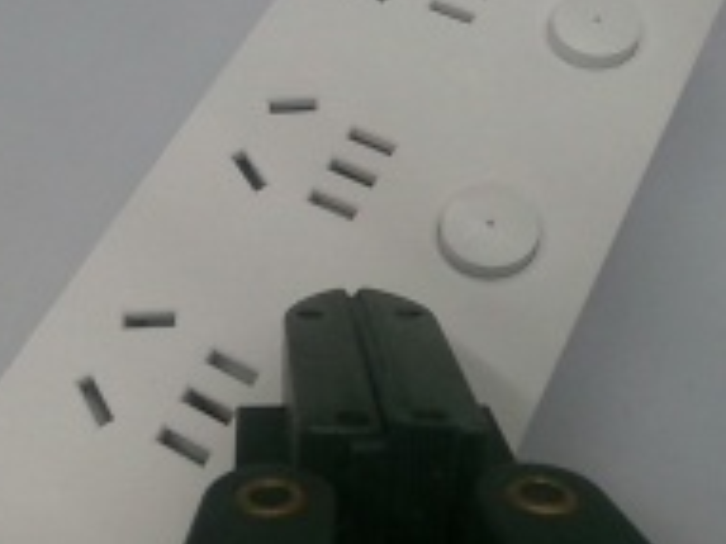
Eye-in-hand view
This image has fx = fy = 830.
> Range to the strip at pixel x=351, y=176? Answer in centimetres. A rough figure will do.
13 cm
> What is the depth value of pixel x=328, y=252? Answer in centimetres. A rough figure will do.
12 cm
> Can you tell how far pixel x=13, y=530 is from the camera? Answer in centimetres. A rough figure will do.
10 cm
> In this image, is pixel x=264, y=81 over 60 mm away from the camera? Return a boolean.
true
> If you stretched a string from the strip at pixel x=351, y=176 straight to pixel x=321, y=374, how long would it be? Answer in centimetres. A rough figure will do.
5 cm
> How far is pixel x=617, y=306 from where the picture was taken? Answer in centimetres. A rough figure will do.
15 cm
